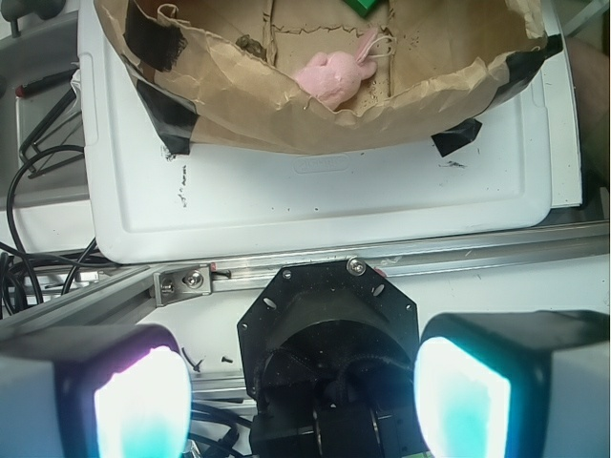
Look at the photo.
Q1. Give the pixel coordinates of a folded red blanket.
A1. No folded red blanket visible

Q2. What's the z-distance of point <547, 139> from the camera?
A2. Around 10.8 inches

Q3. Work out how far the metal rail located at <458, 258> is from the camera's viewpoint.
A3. Around 10.9 inches

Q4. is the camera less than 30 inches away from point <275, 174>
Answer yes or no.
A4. Yes

